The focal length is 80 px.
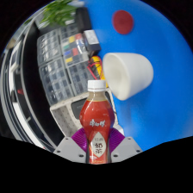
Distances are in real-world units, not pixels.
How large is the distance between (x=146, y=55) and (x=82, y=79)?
386 millimetres

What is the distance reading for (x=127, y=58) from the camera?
93 mm

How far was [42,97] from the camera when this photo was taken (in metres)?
0.447

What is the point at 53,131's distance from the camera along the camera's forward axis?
16.28 inches

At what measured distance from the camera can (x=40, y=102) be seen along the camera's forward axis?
1.299 feet

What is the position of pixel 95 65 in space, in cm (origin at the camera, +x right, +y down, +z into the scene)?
(-0.5, -15.6, 35.6)

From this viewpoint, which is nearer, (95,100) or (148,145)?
(95,100)

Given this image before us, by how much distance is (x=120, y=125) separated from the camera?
0.442 m

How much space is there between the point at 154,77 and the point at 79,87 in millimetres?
403

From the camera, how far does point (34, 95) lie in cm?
33.9

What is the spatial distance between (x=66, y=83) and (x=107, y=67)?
35.0 cm

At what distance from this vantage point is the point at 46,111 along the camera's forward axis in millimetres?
448

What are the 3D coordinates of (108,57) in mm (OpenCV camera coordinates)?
(19, -68, 118)

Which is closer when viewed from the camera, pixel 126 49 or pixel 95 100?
pixel 95 100

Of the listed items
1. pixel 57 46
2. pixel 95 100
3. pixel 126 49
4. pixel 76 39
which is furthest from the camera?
pixel 57 46

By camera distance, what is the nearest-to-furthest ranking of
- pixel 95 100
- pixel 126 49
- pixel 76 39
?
pixel 95 100
pixel 126 49
pixel 76 39

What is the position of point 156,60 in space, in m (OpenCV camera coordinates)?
(0.117, -0.070, 0.098)

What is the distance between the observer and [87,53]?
365 millimetres

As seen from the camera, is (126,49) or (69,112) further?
(69,112)

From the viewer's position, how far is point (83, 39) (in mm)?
323

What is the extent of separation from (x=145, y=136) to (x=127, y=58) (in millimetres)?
269

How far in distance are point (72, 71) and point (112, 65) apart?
0.360m
